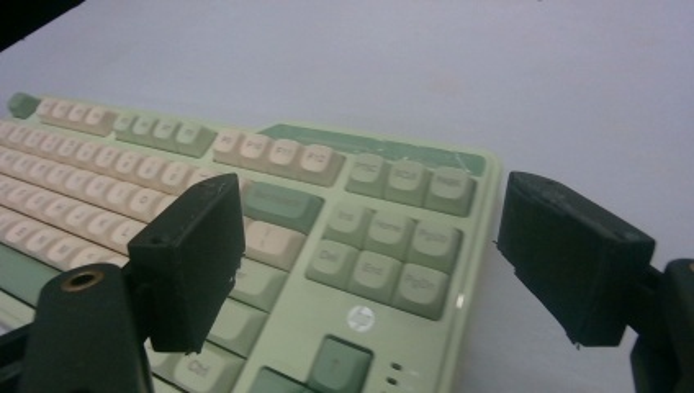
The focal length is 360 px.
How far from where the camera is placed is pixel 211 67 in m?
0.328

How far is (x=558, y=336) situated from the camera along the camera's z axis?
144mm

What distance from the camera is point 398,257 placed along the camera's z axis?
0.466 feet

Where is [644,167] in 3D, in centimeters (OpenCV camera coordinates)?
(15.4, -1.5, 18.3)

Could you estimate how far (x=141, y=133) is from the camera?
21.7 centimetres

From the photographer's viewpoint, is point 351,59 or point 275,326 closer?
point 275,326

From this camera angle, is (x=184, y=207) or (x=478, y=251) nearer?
(x=184, y=207)

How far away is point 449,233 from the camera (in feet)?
0.459

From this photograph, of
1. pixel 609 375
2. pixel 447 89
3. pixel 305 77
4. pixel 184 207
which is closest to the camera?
pixel 184 207

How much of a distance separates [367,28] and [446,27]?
0.069 metres

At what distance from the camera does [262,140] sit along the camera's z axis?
189mm

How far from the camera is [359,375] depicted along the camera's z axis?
0.122 meters

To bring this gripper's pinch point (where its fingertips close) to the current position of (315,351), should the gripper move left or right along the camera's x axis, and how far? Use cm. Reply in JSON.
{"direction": "left", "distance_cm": 2.0}

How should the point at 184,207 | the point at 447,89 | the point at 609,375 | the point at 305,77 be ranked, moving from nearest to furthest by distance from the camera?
the point at 184,207 < the point at 609,375 < the point at 447,89 < the point at 305,77

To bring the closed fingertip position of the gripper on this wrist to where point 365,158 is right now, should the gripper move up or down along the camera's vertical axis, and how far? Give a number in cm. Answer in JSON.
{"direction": "up", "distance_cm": 2.4}

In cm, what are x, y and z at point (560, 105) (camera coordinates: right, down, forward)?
(13.3, -5.6, 22.0)

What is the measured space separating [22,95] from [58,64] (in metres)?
0.157

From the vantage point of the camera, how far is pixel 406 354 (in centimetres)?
12.5

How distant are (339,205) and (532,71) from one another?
0.596 feet

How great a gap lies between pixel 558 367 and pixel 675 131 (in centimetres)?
15.1

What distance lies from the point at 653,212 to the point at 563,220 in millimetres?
137

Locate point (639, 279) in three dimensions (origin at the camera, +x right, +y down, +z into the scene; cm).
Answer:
(5.5, 1.5, 6.6)

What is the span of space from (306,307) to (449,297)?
0.055 metres

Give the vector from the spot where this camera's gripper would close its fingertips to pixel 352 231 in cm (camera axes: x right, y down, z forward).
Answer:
(-0.6, 0.8, 3.7)

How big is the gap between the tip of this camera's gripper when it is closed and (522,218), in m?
0.044

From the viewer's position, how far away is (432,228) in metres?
0.142

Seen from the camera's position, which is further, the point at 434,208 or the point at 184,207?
the point at 434,208
